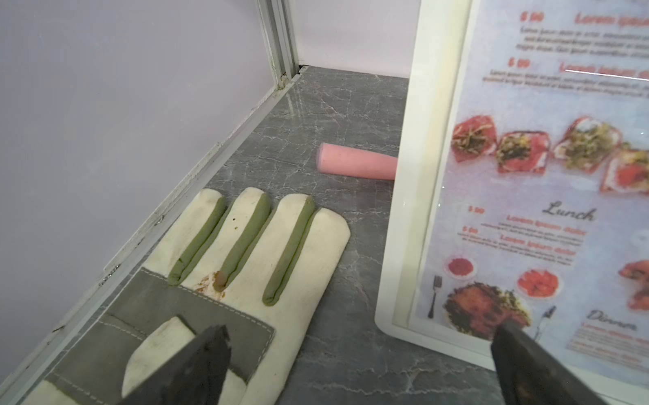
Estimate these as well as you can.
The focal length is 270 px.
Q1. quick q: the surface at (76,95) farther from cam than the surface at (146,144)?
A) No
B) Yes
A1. A) No

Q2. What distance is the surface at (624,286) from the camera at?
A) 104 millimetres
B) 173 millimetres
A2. A) 104 millimetres

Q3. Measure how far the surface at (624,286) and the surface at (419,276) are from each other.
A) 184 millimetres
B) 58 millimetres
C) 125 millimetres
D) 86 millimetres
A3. D) 86 millimetres

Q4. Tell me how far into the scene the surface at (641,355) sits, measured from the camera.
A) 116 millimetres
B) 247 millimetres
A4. A) 116 millimetres

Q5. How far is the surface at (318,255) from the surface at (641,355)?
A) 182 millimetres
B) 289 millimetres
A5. A) 182 millimetres

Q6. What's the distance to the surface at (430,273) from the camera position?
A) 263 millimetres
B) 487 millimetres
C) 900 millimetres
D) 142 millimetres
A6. D) 142 millimetres

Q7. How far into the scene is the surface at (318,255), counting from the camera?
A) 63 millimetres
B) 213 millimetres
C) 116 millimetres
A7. B) 213 millimetres

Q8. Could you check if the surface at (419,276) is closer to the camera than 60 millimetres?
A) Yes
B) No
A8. B) No

